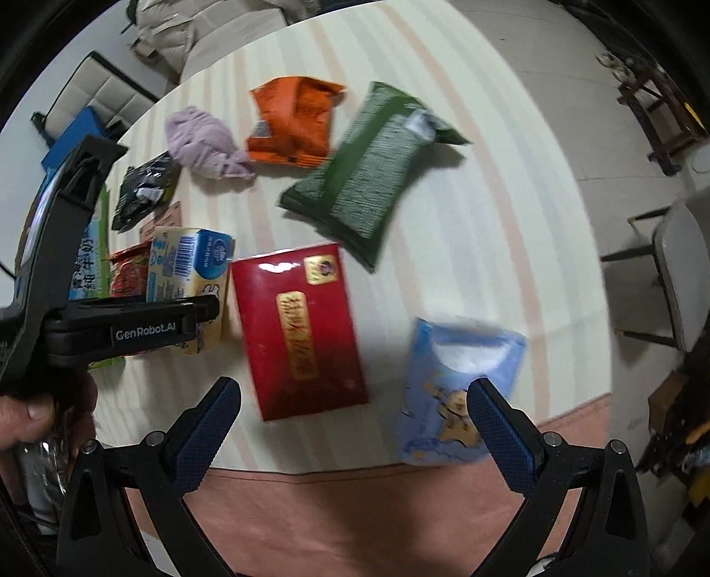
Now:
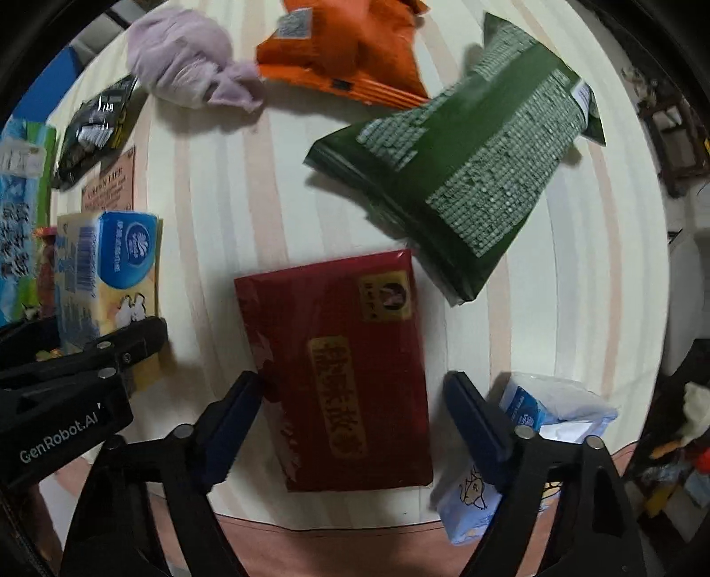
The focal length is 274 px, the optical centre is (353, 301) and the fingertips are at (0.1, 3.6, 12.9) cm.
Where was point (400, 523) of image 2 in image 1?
[374, 464]
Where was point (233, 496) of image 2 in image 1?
[247, 445]
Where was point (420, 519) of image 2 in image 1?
[388, 460]
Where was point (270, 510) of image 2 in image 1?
[273, 455]
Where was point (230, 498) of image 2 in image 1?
[245, 447]
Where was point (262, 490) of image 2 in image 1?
[266, 433]
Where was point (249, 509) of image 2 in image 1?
[258, 458]
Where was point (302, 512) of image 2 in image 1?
[296, 453]
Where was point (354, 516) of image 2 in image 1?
[336, 455]
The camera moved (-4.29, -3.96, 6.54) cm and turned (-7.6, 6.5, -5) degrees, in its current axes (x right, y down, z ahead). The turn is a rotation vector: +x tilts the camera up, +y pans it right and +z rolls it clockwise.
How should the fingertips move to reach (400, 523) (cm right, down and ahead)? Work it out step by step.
Match in image 1: (374, 464)
Lens distortion: too large to triangulate
Depth: about 12.5 cm
Right of the camera: about 2.9 cm
Down from the camera: about 13.7 cm
From the fingertips = (right, down, depth) - fingertips = (2.9, 13.7, 12.5) - (0.1, 3.6, 12.9) = (2.8, 10.1, -0.4) cm
Between the fingers? no
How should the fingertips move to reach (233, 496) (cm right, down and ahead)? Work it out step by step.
Match in image 1: (247, 445)
Lens distortion: too large to triangulate
Depth: about 12.7 cm
Right of the camera: about -7.6 cm
Down from the camera: about 12.3 cm
From the fingertips = (right, down, depth) - fingertips = (-7.6, 12.3, 12.7) - (0.1, 3.6, 12.9) = (-7.7, 8.7, -0.2) cm
Between the fingers? no
